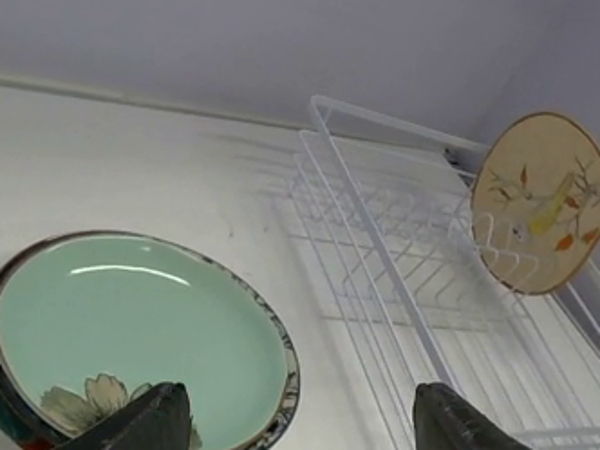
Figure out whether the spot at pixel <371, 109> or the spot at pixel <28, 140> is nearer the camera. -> The spot at pixel <28, 140>
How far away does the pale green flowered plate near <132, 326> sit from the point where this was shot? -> 50.2cm
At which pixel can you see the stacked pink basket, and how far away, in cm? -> Not visible
